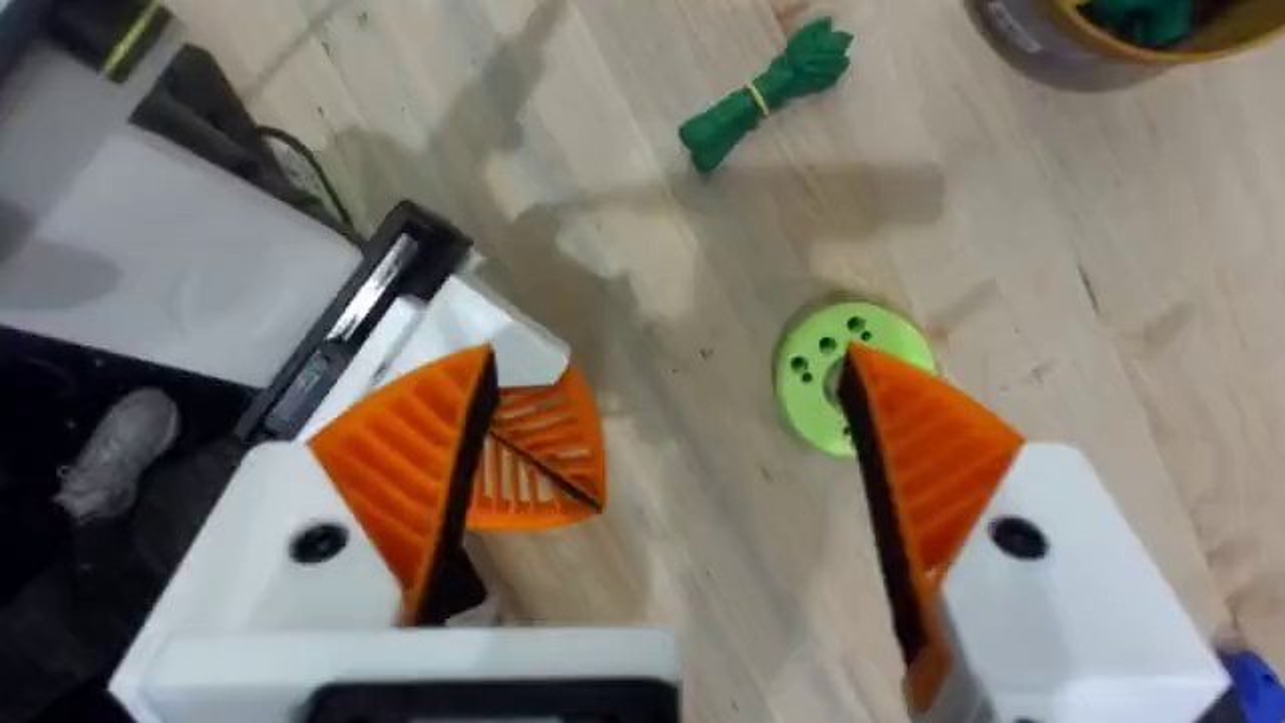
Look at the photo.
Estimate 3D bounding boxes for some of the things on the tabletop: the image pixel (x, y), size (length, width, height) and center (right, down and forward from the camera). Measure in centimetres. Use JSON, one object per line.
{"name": "green bundle", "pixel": [814, 59], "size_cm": [9.8, 3.1, 2.9], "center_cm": [6.5, -14.2, 39.1]}
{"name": "lime green disc", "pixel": [808, 360], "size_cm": [8.7, 7.4, 2.0], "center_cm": [11.4, 0.3, 42.6]}

